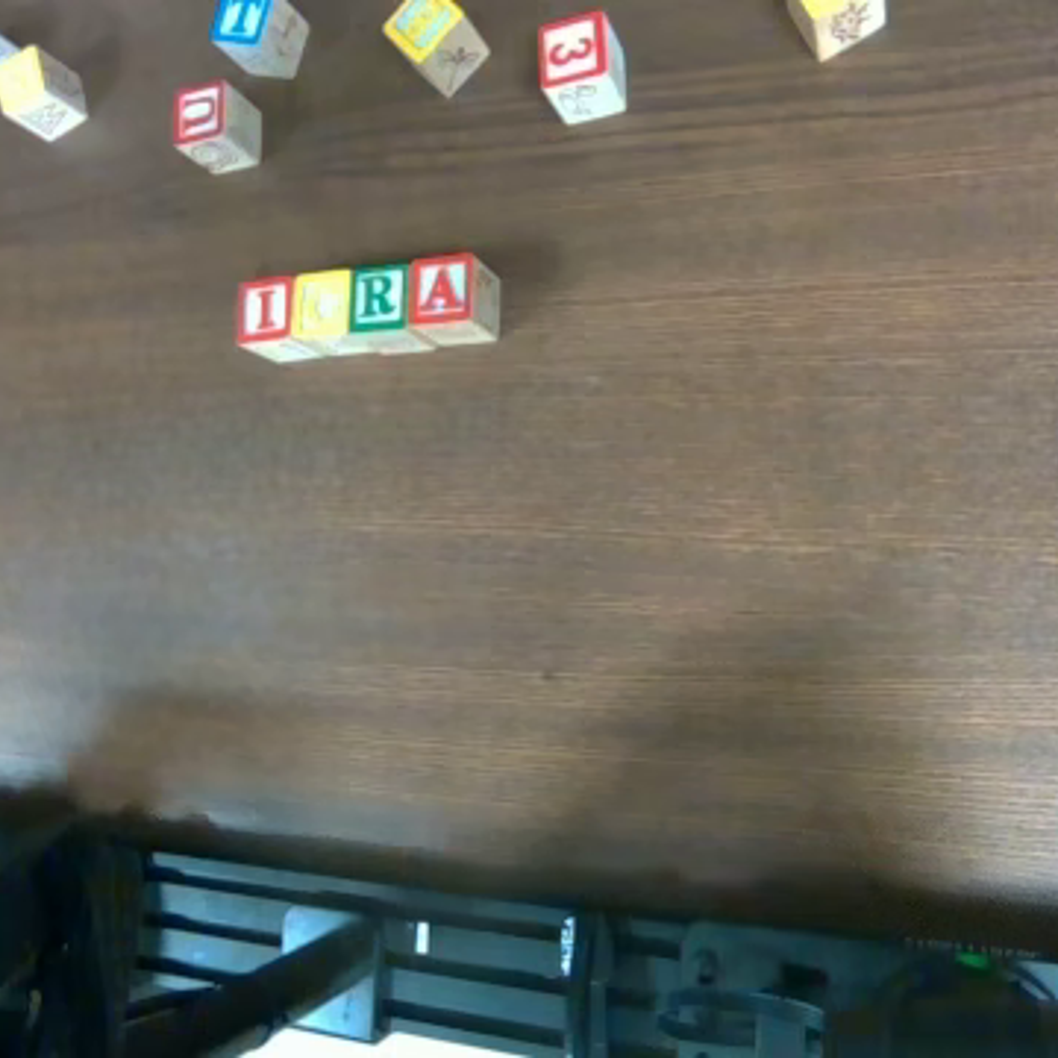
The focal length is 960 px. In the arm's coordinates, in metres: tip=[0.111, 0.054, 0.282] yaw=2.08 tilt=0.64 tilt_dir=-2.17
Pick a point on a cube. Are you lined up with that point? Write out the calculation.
Cube: pixel (580, 54)
Going straight down, the gripper lands at: (817, 711)
Error right in the image ≈ -0.087 m
Error up in the image ≈ 0.274 m
Image right, in the arm's axes = (cos(yaw), sin(yaw)) = (cos(2.08), sin(2.08)) = (-0.487, 0.873)
Image up, in the arm's axes = (-sin(yaw), cos(yaw)) = (-0.873, -0.487)
Move = error right × image right + error up × image up = -0.087 × (-0.487, 0.873) + 0.274 × (-0.873, -0.487) = (-0.197, -0.209) m
Goal = tip + move = (0.111, 0.054) + (-0.197, -0.209) = (-0.086, -0.155) m
Length of the move = √((-0.197)² + (-0.209)²) = 0.287 m
Lined up (within 0.02 m)? 0.287 ≥ 0.02, so no
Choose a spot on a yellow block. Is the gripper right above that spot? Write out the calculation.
Yellow block: pixel (321, 283)
Going straight down, the gripper lands at: (817, 711)
Error right in the image ≈ -0.212 m
Error up in the image ≈ 0.189 m
Image right, in the arm's axes = (cos(yaw), sin(yaw)) = (cos(2.08), sin(2.08)) = (-0.487, 0.873)
Image up, in the arm's axes = (-sin(yaw), cos(yaw)) = (-0.873, -0.487)
Move = error right × image right + error up × image up = -0.212 × (-0.487, 0.873) + 0.189 × (-0.873, -0.487) = (-0.062, -0.277) m
Goal = tip + move = (0.111, 0.054) + (-0.062, -0.277) = (0.049, -0.223) m
Length of the move = √((-0.062)² + (-0.277)²) = 0.284 m
Lined up (within 0.02 m)? 0.284 ≥ 0.02, so no
